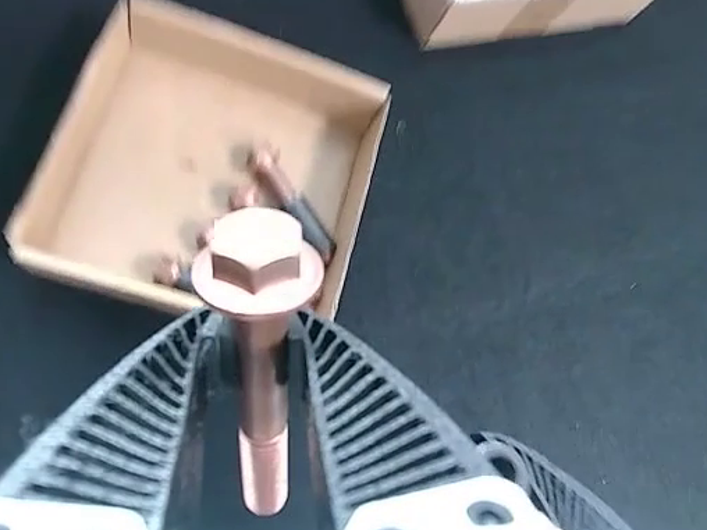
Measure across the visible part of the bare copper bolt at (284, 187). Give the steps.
Physical size ≈ 7.6 cm
Opposite edges: (254, 149), (334, 250)
Size in the image = sqrt((334 - 254)^2 + (250 - 149)^2) = 129 px
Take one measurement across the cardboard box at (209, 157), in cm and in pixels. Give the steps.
Physical size ≈ 16.1 cm
Opposite edges: (157, 307), (254, 33)
Size in the image = sqrt((254 - 157)^2 + (307 - 33)^2) = 291 px
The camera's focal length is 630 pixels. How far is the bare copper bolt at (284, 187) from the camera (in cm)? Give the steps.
Distance from the camera = focal length * physical size / size in the image = 630 * 7.6 / 129 = 37.1 cm
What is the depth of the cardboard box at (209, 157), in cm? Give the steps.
Distance from the camera = focal length * physical size / size in the image = 630 * 16.1 / 291 = 34.9 cm
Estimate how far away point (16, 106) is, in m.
0.35
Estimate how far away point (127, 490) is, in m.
0.08
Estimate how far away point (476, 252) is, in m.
0.39
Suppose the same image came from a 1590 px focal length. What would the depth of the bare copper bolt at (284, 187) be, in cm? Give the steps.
Distance from the camera = focal length * physical size / size in the image = 1590 * 7.6 / 129 = 93.7 cm
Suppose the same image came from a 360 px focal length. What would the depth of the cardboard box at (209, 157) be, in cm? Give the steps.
Distance from the camera = focal length * physical size / size in the image = 360 * 16.1 / 291 = 19.9 cm
